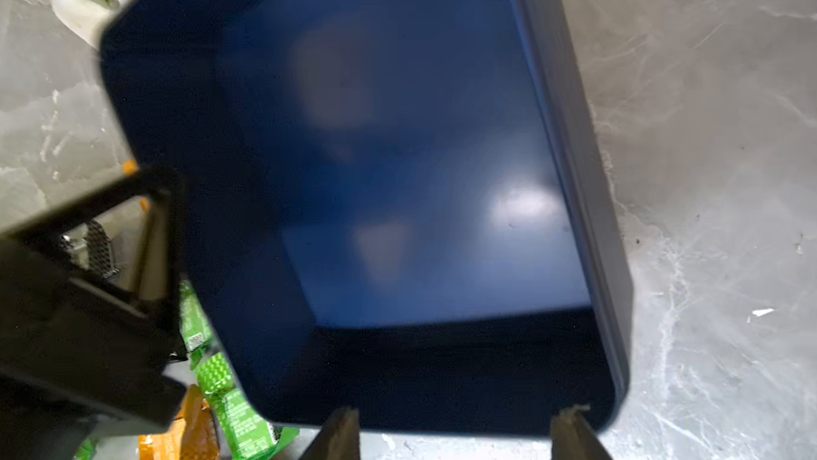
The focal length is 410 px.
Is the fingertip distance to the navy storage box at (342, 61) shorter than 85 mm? nope
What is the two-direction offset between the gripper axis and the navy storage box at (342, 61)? left by 58 mm and up by 51 mm
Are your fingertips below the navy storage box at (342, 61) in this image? yep
